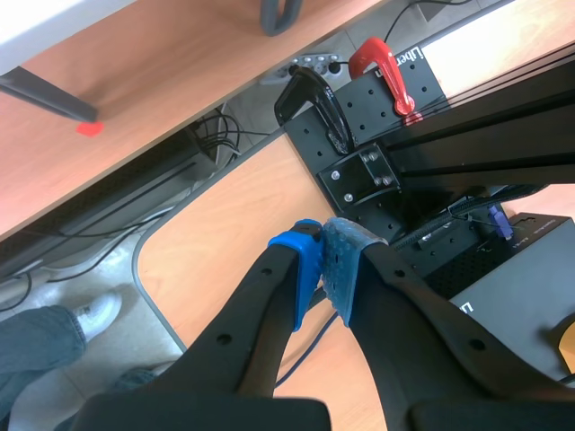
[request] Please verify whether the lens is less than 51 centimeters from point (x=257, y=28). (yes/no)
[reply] yes
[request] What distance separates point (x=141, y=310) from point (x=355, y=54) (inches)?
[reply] about 40 inches
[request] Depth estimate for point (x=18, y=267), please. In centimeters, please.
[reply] about 61 centimeters
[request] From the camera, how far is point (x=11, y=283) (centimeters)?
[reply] about 94 centimeters
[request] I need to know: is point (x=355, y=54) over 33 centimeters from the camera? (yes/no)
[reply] yes
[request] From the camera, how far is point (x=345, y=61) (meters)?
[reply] about 1.10 meters
